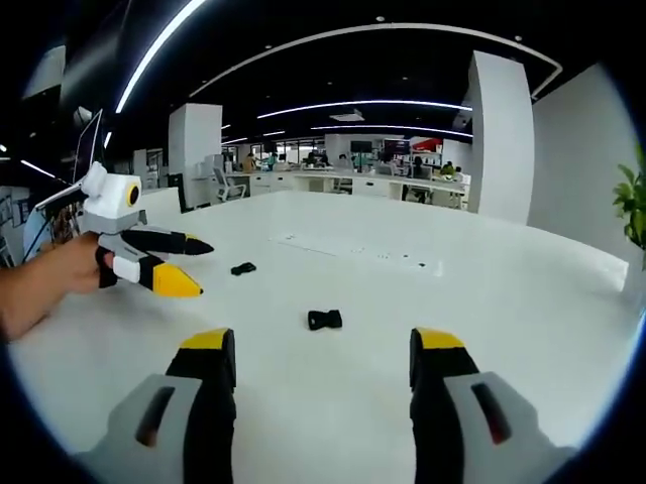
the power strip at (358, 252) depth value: 33 cm
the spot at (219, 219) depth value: 52 cm
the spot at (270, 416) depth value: 9 cm
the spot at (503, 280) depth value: 22 cm
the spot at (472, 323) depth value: 16 cm
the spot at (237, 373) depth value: 12 cm
